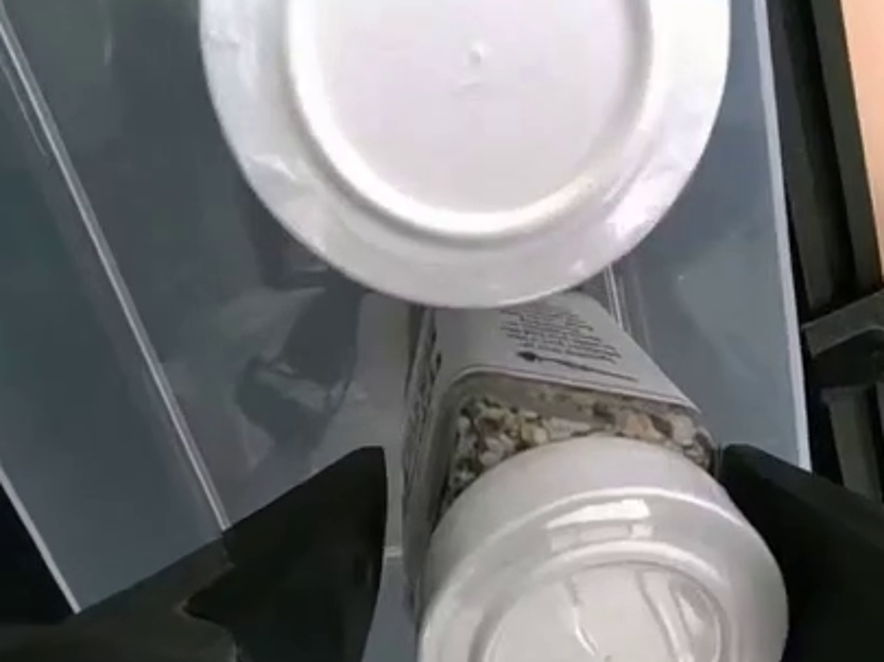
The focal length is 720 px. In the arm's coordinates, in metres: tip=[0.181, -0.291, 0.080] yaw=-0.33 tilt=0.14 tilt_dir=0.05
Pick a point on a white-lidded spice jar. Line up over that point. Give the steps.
White-lidded spice jar: pixel (599, 590)
Going straight down, the gripper lands at: (566, 484)
Gap right in the picture ≈ -0.005 m, after correcting for the viewing angle (in raw pixels, the point is right of the landing spot)
Gap up in the picture ≈ 0.006 m, after correcting for the viewing angle (in raw pixels, the point is below the landing spot)
Picture right, in the arm's axes = (cos(yaw), sin(yaw)) = (cos(-0.33), sin(-0.33)) = (0.946, -0.324)
Picture up, in the arm's axes = (-sin(yaw), cos(yaw)) = (0.324, 0.946)
Move = gap right × picture right + gap up × picture up = -0.005 × (0.946, -0.324) + 0.006 × (0.324, 0.946) = (-0.003, 0.007) m
Target = tip + move = (0.181, -0.291) + (-0.003, 0.007) = (0.178, -0.284) m
Length of the move = √((-0.003)² + 0.007²) = 0.008 m
Lined up already (within 0.02 m)? 0.008 < 0.02, so yes
